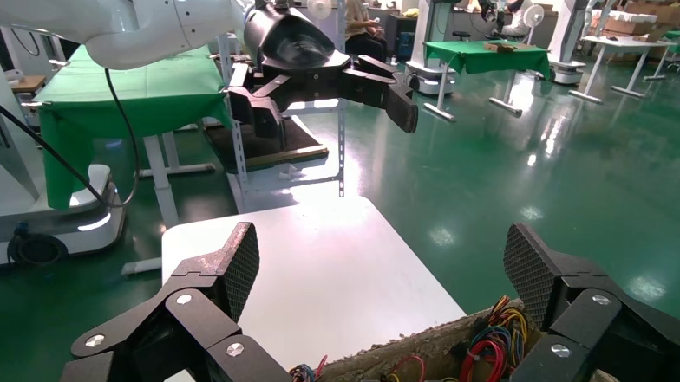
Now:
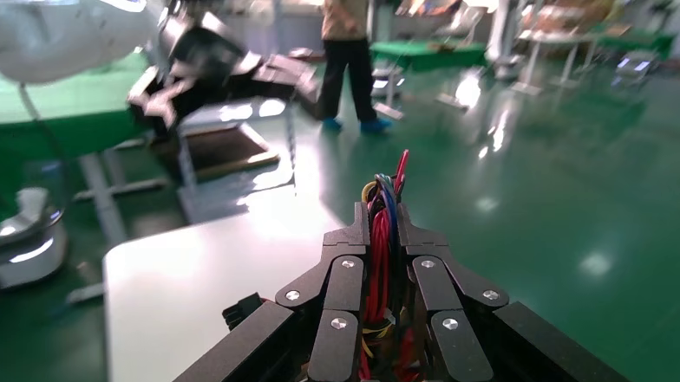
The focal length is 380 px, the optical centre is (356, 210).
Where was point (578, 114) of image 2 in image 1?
[642, 126]
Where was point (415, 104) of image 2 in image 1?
[465, 106]
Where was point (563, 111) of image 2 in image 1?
[625, 121]
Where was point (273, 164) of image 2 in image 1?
[322, 157]
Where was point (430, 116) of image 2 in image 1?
[479, 119]
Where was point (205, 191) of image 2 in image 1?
[254, 179]
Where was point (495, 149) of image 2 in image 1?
[546, 157]
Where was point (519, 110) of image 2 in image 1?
[575, 117]
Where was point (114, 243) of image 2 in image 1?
[171, 223]
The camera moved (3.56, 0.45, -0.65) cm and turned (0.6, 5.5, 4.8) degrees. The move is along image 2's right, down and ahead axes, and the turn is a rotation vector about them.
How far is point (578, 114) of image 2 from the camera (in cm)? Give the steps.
Same point in image 1: (642, 126)
Lens distortion: small
With the camera's turn undone = (642, 126) rotated by (-0.6, -5.5, -4.8) degrees = (581, 115)
Shift in x = 581 − 578 = 3 px, too small to triangulate
Depth ≈ 371.1 cm
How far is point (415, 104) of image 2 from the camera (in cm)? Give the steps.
Same point in image 1: (465, 106)
Lens distortion: small
With the camera's turn undone = (465, 106) rotated by (-0.6, -5.5, -4.8) degrees = (418, 105)
Shift in x = 418 − 415 = 3 px, too small to triangulate
Depth ≈ 391.1 cm
